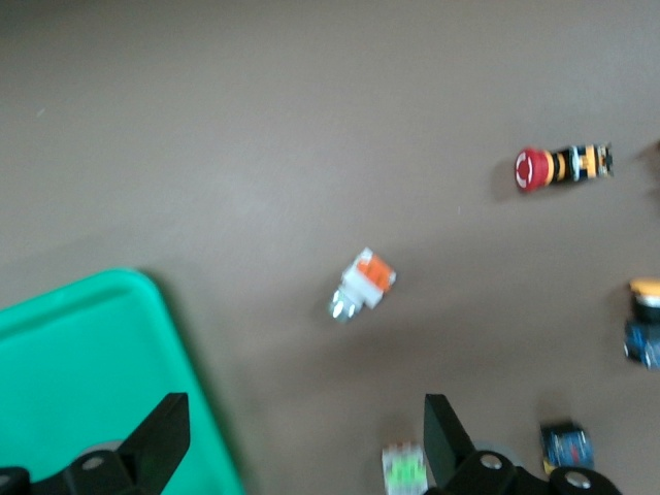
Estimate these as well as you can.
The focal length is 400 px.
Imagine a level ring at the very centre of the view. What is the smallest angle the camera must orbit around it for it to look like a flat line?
87°
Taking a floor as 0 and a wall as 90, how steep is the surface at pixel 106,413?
1°
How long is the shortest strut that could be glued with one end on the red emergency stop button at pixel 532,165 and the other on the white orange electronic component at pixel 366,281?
14.5 cm
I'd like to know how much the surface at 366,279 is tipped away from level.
2°
